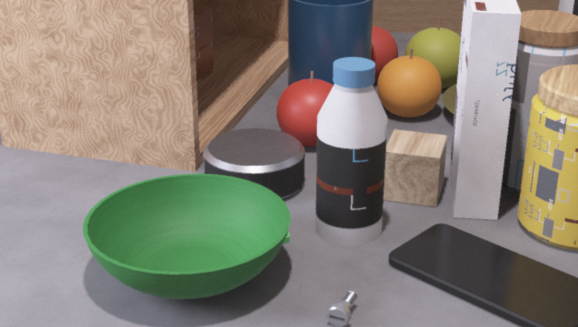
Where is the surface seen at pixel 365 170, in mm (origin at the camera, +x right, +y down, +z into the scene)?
(55, 5, 646)

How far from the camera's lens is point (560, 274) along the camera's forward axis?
620mm

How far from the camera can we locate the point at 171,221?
677 mm

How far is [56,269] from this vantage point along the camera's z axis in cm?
64.3

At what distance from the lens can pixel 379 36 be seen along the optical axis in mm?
960

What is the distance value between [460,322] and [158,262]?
8.56 inches

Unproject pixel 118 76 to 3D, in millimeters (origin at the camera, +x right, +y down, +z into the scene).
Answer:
(-145, -74, 767)

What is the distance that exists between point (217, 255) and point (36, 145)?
10.21 inches

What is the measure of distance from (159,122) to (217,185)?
0.397ft

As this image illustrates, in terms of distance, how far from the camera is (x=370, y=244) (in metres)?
0.673

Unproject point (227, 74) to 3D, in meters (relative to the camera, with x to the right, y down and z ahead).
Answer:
(-0.067, -0.098, 0.978)

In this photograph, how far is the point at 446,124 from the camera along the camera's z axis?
0.882 m

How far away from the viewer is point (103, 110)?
0.786 m

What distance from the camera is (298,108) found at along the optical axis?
0.801m

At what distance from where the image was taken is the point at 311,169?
2.595 feet
